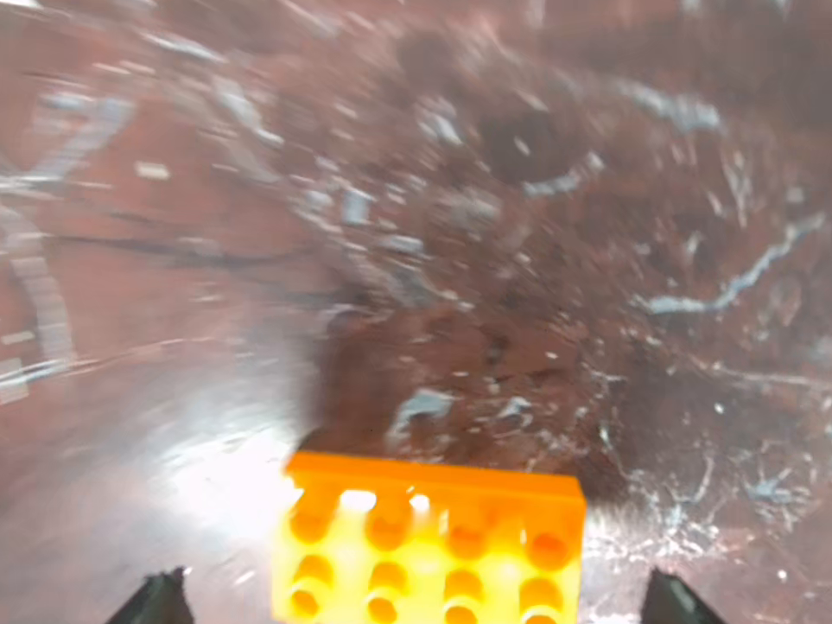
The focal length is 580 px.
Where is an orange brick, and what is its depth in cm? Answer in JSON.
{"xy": [415, 549], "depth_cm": 11.4}
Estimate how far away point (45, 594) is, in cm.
14.3
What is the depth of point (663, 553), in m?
0.128
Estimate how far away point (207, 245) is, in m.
0.127
